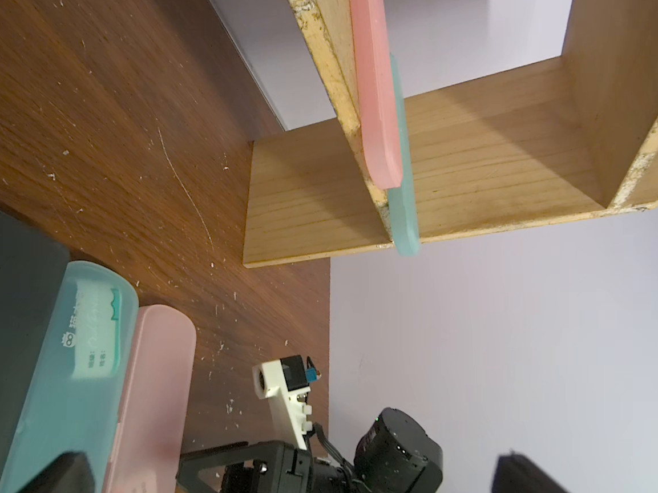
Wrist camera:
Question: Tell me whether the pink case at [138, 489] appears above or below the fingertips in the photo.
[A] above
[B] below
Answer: [B] below

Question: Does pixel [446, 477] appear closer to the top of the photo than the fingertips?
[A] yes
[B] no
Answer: [B] no

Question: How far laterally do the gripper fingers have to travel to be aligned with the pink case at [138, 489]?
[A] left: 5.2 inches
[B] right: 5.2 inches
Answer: [A] left: 5.2 inches

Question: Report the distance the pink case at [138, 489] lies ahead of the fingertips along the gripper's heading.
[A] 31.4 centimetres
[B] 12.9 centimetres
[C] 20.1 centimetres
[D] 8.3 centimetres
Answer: [B] 12.9 centimetres

